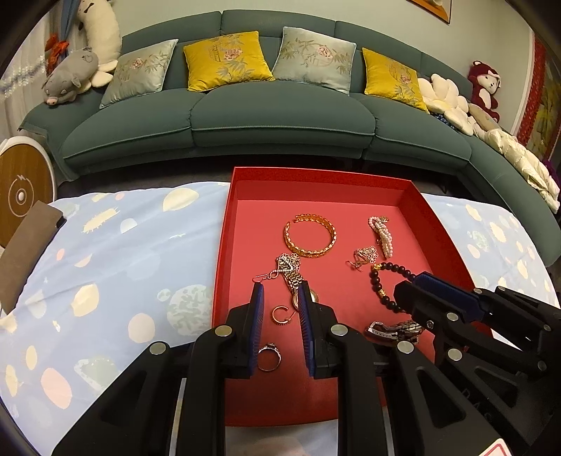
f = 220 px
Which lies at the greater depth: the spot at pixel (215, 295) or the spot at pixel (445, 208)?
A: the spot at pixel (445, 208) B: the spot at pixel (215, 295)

A

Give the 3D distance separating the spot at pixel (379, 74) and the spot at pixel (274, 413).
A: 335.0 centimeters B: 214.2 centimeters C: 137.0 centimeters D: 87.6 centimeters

C

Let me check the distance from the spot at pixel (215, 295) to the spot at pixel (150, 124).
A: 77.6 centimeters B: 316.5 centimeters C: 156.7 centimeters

A

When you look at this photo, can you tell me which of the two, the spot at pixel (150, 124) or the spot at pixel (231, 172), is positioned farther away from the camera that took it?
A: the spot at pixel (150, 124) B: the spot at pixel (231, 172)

B

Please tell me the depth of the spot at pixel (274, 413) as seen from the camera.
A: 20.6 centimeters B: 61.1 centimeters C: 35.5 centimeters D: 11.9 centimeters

D

